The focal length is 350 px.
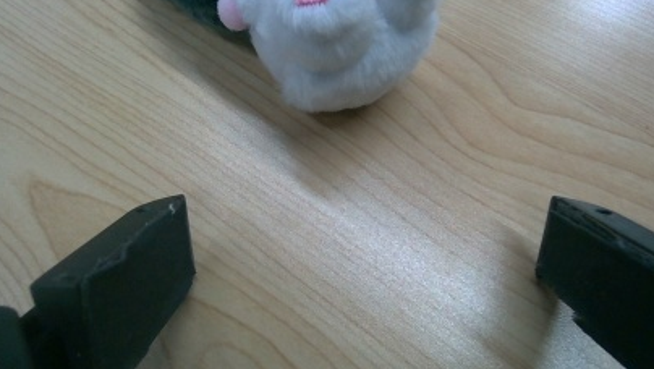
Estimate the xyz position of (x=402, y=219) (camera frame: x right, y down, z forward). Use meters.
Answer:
(0.022, 0.010, 0.104)

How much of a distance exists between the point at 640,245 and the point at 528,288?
0.123ft

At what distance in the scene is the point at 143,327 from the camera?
66 millimetres

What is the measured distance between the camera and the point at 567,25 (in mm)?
139

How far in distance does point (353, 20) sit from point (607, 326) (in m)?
0.080

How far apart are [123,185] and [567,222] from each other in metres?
0.121

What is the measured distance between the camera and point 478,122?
119 millimetres

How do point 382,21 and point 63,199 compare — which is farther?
point 63,199

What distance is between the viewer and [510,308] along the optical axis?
0.302 ft

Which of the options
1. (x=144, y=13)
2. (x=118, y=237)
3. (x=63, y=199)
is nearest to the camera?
(x=118, y=237)

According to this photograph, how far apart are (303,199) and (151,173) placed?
0.049 m

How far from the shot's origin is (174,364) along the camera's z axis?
8.8 cm

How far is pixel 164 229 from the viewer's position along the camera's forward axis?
0.073m

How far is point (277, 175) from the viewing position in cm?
11.1

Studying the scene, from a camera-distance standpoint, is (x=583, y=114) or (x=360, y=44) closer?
(x=360, y=44)

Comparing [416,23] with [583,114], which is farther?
[583,114]

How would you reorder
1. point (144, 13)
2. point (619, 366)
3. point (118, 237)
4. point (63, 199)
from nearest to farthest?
point (118, 237), point (619, 366), point (63, 199), point (144, 13)

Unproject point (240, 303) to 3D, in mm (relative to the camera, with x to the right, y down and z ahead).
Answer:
(-23, 32, 94)

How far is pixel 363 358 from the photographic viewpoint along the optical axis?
0.088 metres

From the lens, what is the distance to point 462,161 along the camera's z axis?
112mm

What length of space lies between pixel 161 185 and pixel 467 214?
0.308 ft

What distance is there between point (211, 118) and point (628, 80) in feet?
0.494

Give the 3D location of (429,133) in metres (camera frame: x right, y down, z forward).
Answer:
(0.034, -0.017, 0.117)
